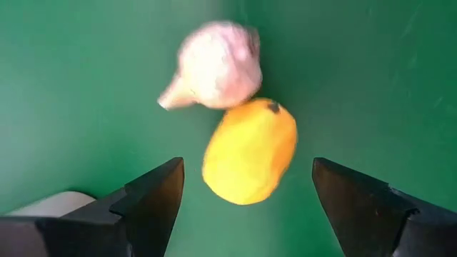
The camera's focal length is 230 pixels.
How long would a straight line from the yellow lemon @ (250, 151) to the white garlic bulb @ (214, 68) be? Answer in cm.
4.4 cm
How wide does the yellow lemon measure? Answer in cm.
4.4 cm
